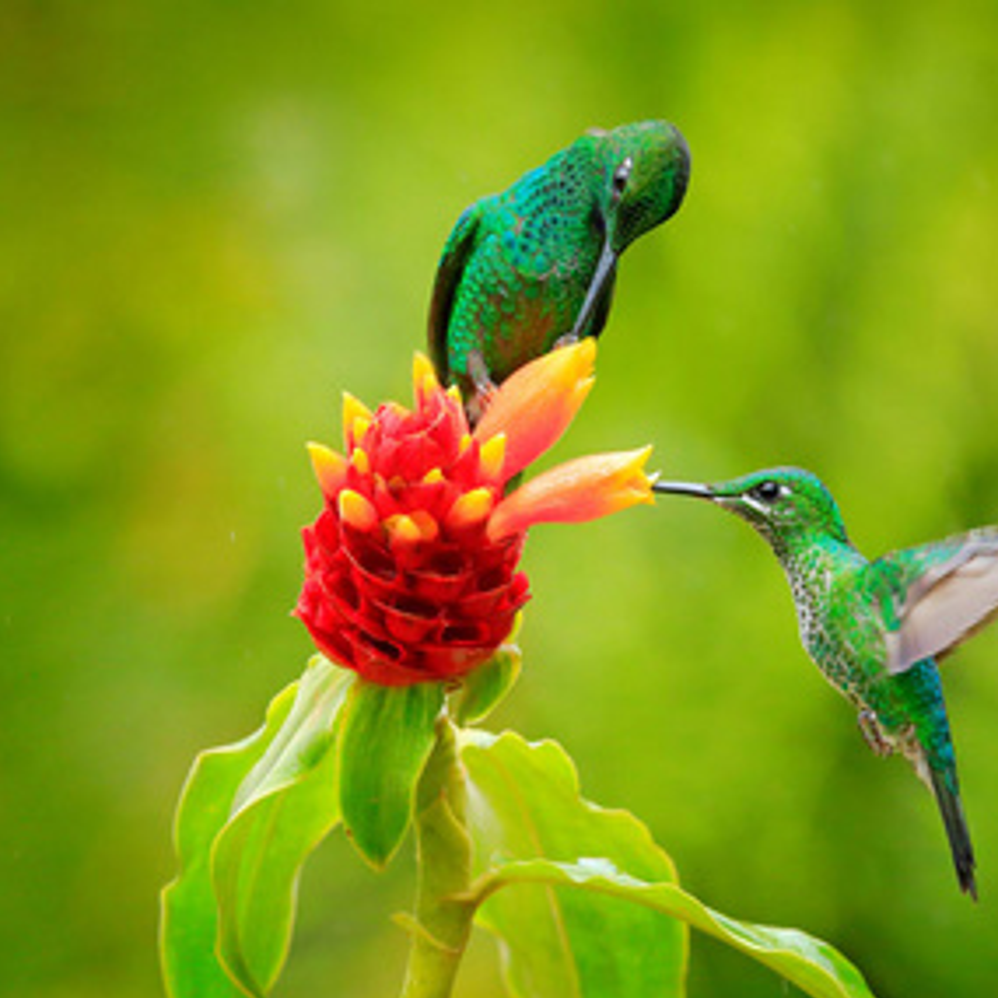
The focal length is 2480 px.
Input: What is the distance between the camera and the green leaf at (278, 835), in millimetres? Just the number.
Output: 587
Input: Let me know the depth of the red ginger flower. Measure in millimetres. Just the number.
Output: 517
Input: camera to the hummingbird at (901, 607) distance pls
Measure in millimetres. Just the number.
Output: 573
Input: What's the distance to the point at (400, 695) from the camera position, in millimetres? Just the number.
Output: 535
